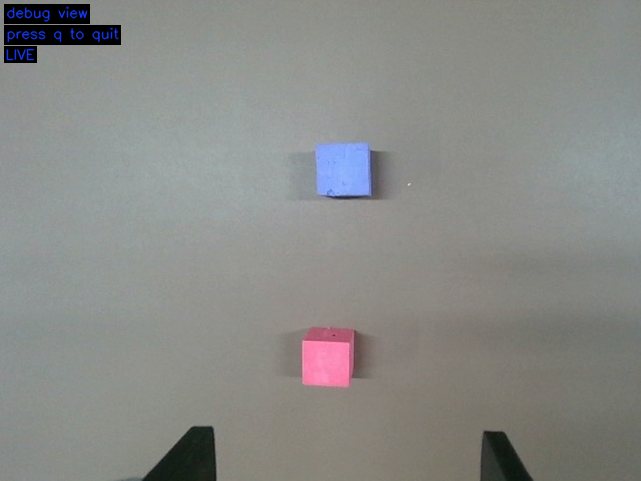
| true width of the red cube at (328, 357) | 2.6 inches. |
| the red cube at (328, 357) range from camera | 22.3 inches. |
